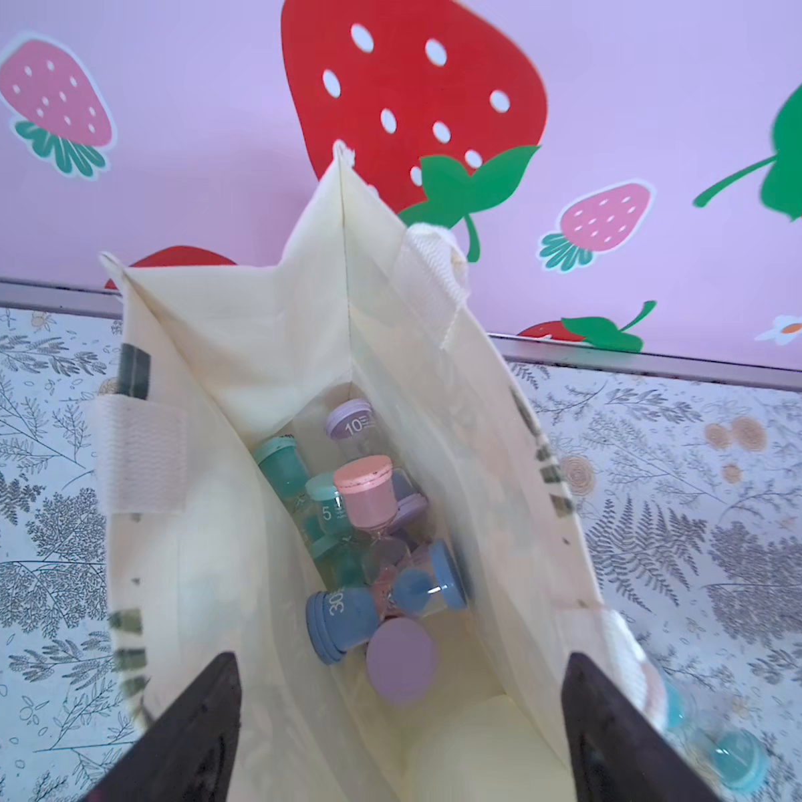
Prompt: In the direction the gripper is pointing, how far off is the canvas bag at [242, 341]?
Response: Close to 5.6 inches.

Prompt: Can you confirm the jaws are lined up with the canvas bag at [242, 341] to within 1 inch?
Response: no

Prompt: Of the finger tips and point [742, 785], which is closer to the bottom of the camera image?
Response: Point [742, 785] is closer to the bottom edge than the finger tips.

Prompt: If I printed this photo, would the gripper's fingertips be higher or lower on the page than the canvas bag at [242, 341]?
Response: The gripper's fingertips are lower in the photo.

